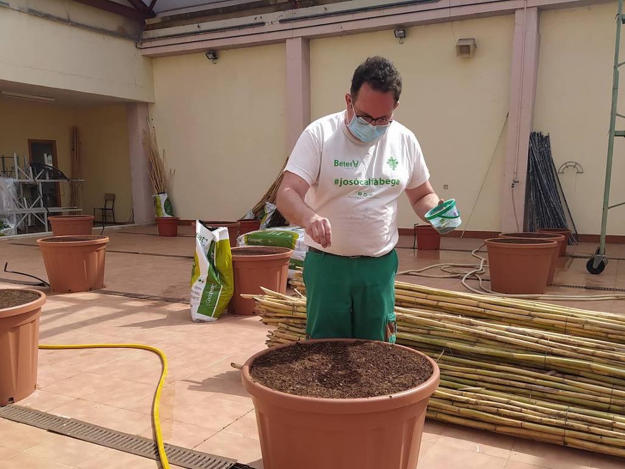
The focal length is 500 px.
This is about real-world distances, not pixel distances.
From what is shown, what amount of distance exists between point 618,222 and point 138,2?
977 cm

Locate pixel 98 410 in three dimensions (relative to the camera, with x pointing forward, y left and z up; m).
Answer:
(2.37, 1.00, -0.82)

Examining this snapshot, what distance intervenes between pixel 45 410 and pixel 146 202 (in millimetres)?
9215

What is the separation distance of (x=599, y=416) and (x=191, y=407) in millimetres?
1762

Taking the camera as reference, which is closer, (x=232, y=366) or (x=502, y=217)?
(x=232, y=366)

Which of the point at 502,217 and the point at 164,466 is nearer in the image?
the point at 164,466

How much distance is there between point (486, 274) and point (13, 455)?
14.8 ft

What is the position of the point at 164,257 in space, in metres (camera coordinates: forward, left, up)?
(6.76, 1.98, -0.31)

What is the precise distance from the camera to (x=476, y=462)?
6.17ft

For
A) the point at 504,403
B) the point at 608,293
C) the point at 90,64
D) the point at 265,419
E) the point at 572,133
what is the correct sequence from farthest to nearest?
the point at 90,64 > the point at 572,133 > the point at 608,293 > the point at 504,403 > the point at 265,419

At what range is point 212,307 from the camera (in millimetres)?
3775

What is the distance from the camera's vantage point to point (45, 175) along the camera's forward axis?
10776mm

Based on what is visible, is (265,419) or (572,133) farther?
(572,133)

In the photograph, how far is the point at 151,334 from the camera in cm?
351

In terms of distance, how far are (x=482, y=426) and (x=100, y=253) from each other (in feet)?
13.0

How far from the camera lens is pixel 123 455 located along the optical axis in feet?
6.49

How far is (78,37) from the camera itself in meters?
9.29

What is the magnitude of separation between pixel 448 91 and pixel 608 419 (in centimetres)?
710

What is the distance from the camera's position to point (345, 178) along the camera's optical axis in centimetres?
164

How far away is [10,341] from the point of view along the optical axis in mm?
2391

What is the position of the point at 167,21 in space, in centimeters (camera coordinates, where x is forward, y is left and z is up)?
(1054, 304, 445)

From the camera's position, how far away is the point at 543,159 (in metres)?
7.58

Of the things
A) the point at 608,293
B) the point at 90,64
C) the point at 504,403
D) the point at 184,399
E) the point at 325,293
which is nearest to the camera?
the point at 325,293
